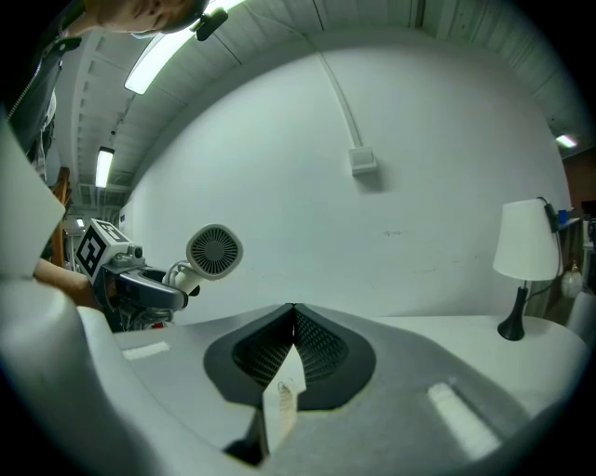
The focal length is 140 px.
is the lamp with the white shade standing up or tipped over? The lamp is standing upright.
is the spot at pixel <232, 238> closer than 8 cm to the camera no
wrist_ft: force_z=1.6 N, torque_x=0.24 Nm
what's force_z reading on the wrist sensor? 1.6 N
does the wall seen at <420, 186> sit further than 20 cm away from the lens yes
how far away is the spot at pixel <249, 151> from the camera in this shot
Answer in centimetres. 61.2
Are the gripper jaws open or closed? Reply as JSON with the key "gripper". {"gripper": "closed"}
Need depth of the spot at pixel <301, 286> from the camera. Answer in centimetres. 54.0
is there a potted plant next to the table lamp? No, no plant there.
